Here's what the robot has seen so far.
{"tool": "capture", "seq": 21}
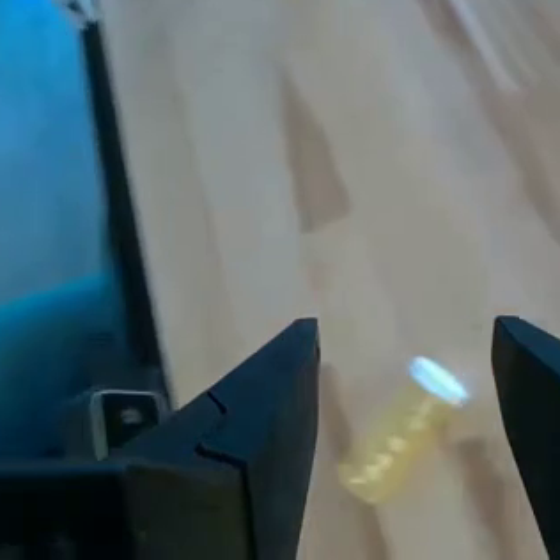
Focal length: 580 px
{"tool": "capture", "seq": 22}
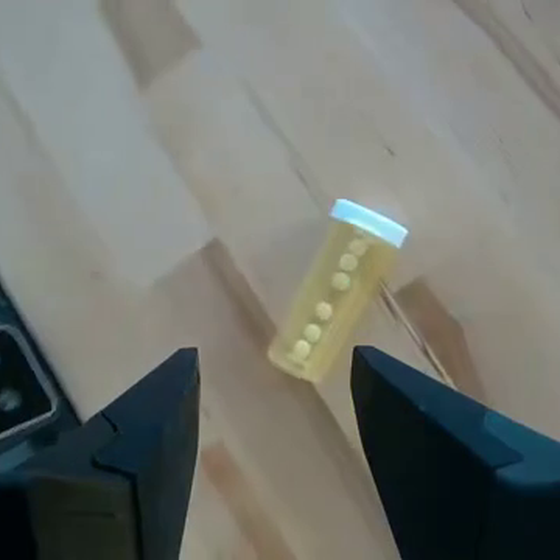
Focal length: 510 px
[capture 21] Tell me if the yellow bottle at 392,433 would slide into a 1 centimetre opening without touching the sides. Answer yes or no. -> No
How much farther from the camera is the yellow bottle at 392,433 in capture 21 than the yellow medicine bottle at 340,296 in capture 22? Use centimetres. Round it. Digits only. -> 7
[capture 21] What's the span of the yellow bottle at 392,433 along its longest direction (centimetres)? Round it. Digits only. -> 7
